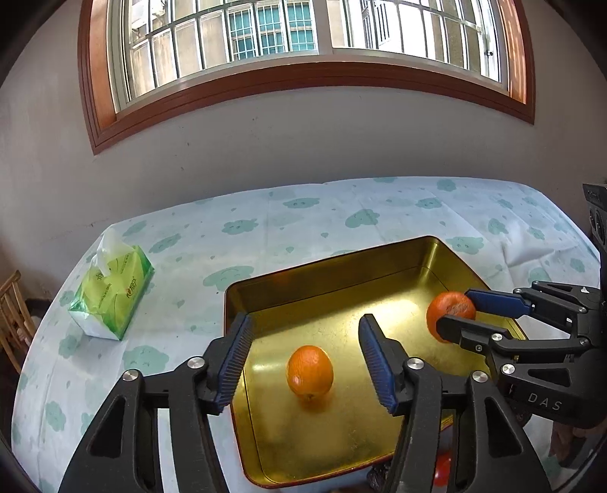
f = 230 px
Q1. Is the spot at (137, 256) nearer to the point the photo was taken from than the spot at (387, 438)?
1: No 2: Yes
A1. 1: No

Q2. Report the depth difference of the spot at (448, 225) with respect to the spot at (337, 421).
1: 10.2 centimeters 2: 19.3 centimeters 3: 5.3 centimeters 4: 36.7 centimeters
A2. 2: 19.3 centimeters

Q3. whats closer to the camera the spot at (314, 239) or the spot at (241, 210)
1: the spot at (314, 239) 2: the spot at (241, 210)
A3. 1: the spot at (314, 239)

